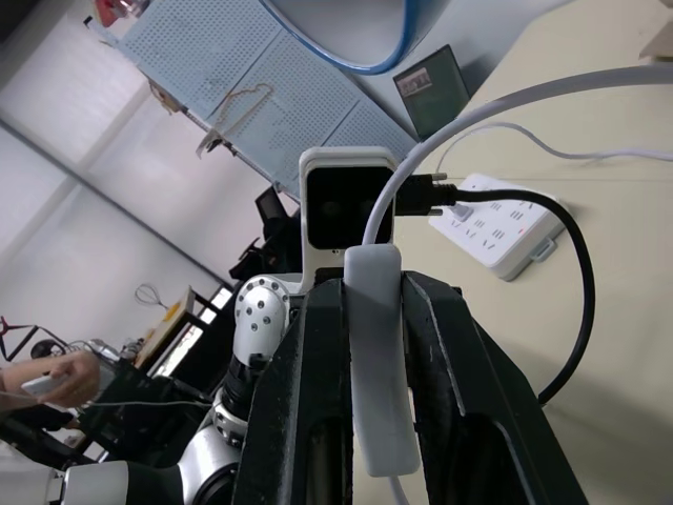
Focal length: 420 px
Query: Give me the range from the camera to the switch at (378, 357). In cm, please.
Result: 9.9
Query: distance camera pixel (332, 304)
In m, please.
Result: 0.078
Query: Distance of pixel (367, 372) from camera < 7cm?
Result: No.
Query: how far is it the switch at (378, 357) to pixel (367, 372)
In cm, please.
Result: 0.5
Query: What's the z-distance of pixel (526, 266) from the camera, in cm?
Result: 37.1
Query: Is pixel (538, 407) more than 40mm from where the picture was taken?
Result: Yes.
